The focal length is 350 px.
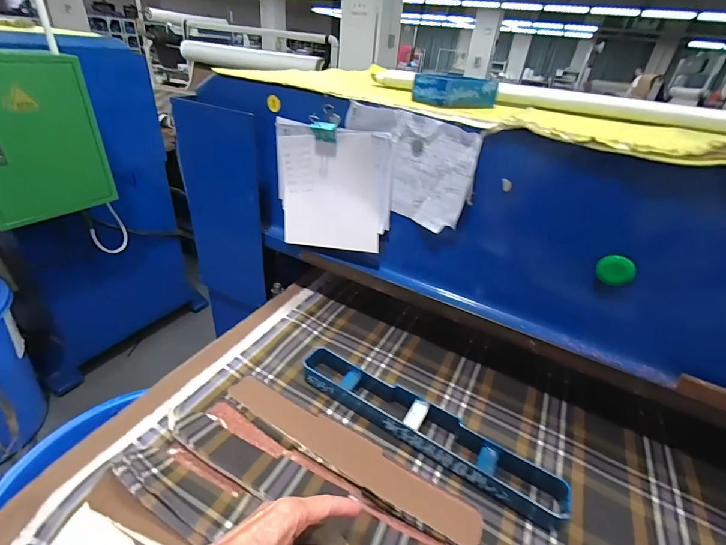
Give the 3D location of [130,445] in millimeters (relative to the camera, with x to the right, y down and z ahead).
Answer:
(-283, 211, 432)

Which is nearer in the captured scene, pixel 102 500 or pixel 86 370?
pixel 102 500

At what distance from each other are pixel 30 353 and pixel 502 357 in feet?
6.070

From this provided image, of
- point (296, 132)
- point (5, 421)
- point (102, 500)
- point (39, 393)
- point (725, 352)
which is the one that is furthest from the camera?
point (39, 393)

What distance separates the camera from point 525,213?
88.7 centimetres

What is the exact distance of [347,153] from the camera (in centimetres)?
55.7

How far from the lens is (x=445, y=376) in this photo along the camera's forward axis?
573 mm

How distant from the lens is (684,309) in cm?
114.9

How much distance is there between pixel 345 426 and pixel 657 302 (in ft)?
4.254

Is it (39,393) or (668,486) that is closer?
(668,486)

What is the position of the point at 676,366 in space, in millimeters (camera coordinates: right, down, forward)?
(1038, 311, 1175)

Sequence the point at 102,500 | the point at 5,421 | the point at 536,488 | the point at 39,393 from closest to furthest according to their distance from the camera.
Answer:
1. the point at 102,500
2. the point at 536,488
3. the point at 5,421
4. the point at 39,393

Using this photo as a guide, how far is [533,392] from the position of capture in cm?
56.1

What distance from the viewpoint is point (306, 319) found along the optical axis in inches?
25.75

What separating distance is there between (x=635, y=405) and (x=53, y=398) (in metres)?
2.094

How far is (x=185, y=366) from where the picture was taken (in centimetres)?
54.2

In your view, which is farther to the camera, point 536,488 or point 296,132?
point 296,132

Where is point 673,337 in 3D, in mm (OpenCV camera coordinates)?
(1061, 223, 1213)

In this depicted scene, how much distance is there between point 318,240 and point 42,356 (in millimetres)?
1625

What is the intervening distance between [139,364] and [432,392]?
6.043 ft

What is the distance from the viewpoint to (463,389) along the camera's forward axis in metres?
0.553

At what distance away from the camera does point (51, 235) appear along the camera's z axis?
4.375 ft

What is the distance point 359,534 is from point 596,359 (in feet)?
1.213
